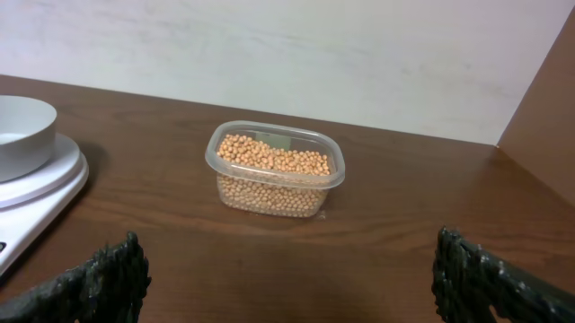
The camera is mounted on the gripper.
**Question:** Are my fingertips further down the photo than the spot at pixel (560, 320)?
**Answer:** No.

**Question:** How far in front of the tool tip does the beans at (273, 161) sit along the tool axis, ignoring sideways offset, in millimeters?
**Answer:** I'd say 248mm.

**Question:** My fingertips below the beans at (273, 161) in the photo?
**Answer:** Yes.

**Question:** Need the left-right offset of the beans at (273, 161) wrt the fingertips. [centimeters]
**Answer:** Roughly 1.5cm to the left.

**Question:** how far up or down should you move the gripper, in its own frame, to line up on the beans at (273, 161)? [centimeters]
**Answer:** Move the gripper 7.6cm down.

